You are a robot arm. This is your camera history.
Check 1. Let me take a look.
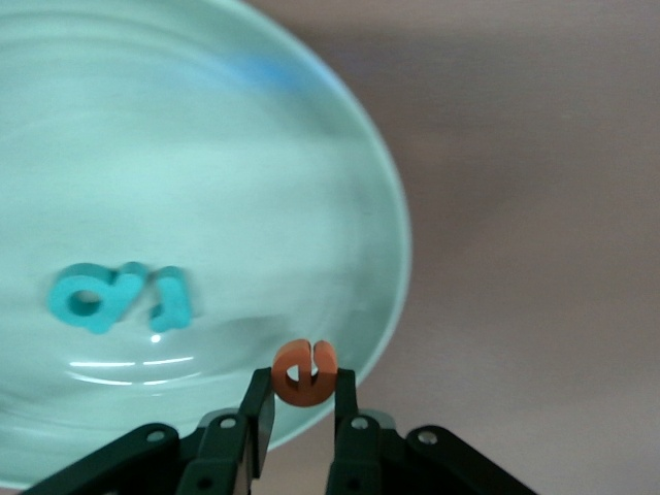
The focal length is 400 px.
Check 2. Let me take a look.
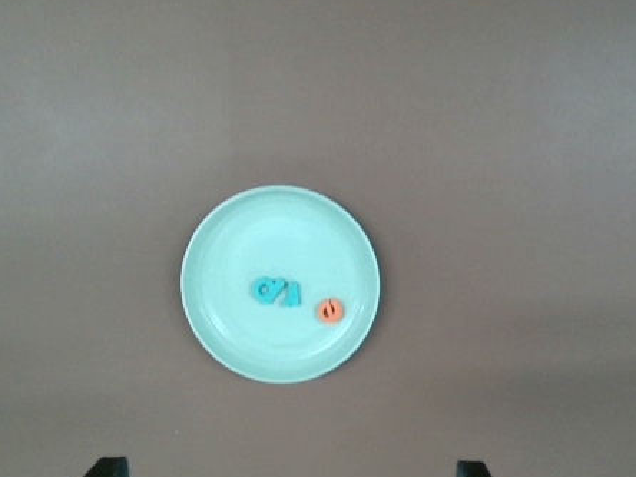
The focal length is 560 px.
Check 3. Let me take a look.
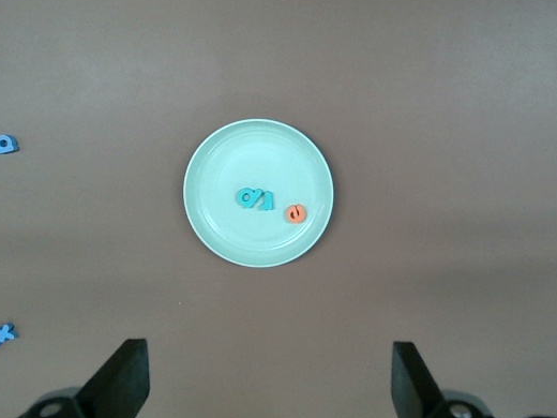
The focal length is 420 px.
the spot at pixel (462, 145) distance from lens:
545 mm
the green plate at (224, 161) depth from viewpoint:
563 mm
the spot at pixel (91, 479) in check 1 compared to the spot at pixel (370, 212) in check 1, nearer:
the spot at pixel (91, 479) in check 1
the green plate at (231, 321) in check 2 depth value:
575 mm
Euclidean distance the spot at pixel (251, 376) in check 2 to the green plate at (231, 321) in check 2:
60 mm
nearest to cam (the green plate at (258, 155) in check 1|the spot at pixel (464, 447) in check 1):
the spot at pixel (464, 447) in check 1
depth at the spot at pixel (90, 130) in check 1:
121 mm
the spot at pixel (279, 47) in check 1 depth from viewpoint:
110 mm
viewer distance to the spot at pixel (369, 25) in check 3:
525 mm
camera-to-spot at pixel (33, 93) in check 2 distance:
574 mm
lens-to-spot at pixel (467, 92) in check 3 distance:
532 mm
